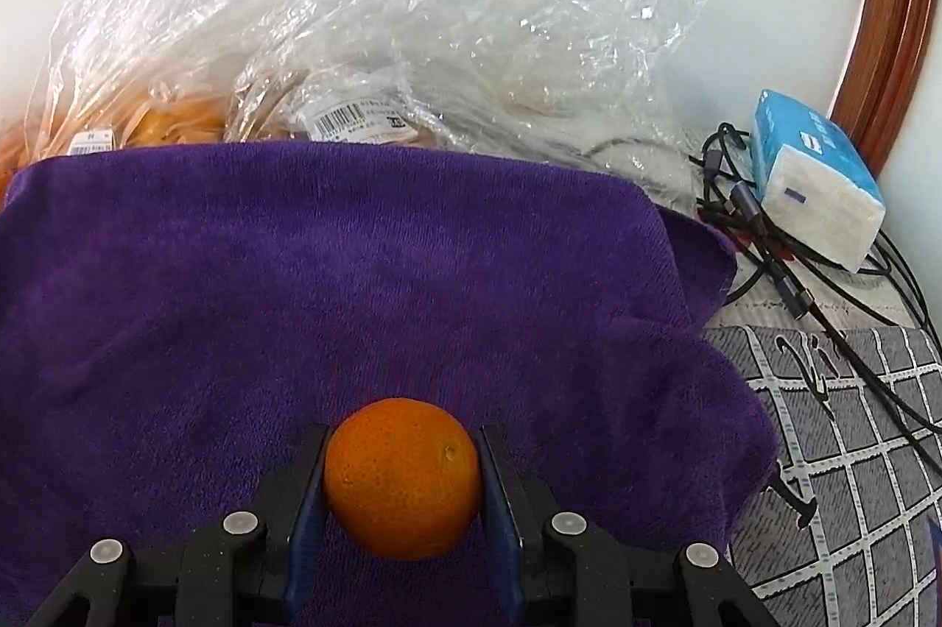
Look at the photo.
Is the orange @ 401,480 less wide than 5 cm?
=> yes
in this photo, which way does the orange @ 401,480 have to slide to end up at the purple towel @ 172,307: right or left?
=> left
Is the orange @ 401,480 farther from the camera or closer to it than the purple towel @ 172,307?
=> closer
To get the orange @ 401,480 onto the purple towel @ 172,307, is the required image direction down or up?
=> up
